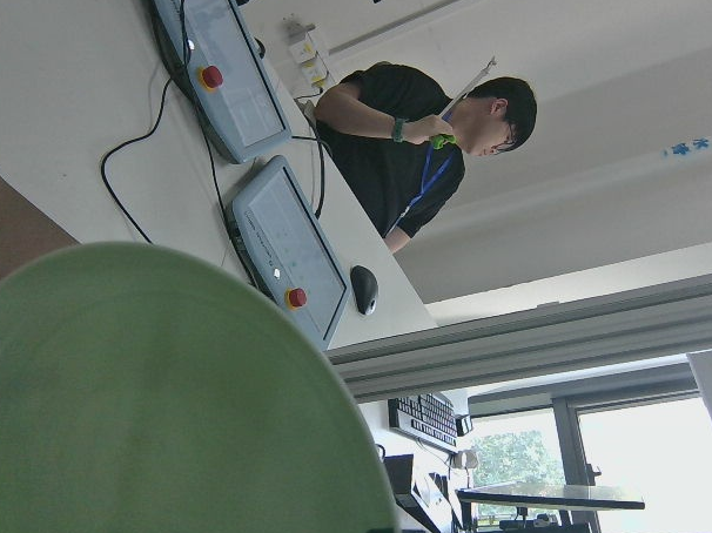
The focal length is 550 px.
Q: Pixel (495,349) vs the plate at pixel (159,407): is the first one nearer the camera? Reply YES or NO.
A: NO
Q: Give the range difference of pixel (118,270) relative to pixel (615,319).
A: -21.5 cm
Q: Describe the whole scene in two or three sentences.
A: The camera is tilted sideways in a bright room, and a smooth green round object fills the lower left. Beyond it are a white table with control panels, cables and a mouse, and a person wearing glasses and a blue lanyard. On the other side of a grey partition are a keyboard, other equipment and a window with greenery outside.
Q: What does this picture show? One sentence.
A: A tilted view of a workspace shows a person in a black T-shirt near a white table with two tablet-like control panels, with a large round green object in the foreground.
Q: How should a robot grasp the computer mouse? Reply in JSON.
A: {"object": "black computer mouse", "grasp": "close the gripper gently across its narrow sides", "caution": "avoid pressing the buttons or bumping the nearby control panel"}
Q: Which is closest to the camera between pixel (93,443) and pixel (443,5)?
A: Pixel (93,443)
